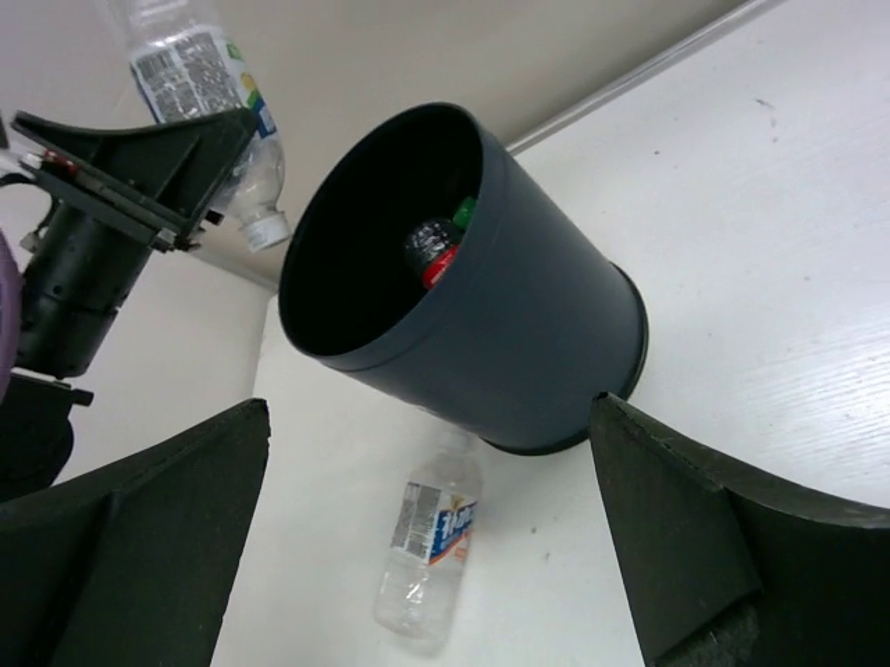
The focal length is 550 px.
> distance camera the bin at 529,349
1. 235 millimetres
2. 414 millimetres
2.
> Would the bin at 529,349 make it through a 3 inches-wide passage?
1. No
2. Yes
1.
